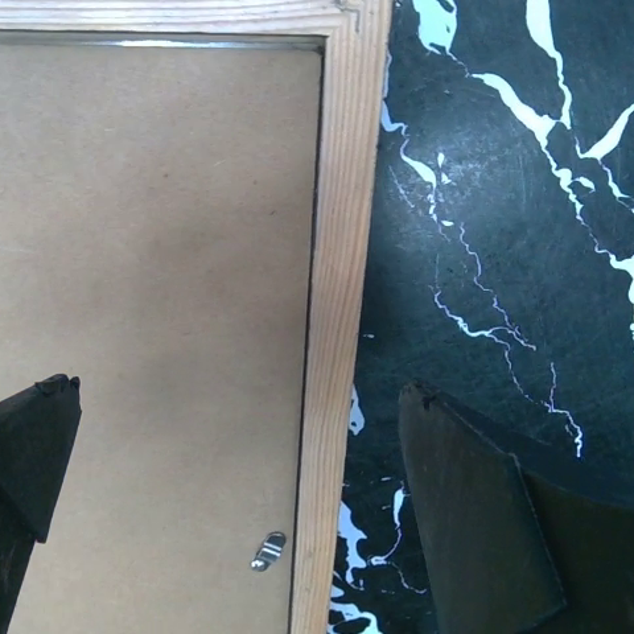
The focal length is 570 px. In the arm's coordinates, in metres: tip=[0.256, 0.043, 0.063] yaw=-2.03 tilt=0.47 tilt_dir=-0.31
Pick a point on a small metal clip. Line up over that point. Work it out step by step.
Small metal clip: pixel (268, 554)
Spot straight below the gripper: (249, 318)
Offset right in the image: about 0.006 m
Offset up in the image: about -0.103 m
Image right, in the arm's axes = (cos(yaw), sin(yaw)) = (cos(-2.03), sin(-2.03)) = (-0.443, -0.896)
Image up, in the arm's axes = (-sin(yaw), cos(yaw)) = (0.896, -0.443)
Move = offset right * image right + offset up * image up = 0.006 * (-0.443, -0.896) + (-0.103) * (0.896, -0.443) = (-0.095, 0.040) m
Target = tip + move = (0.256, 0.043) + (-0.095, 0.040) = (0.161, 0.083) m
Length of the move = sqrt((-0.095)^2 + 0.040^2) = 0.103 m
Lined up already (within 0.02 m)? 0.103 >= 0.02, so no
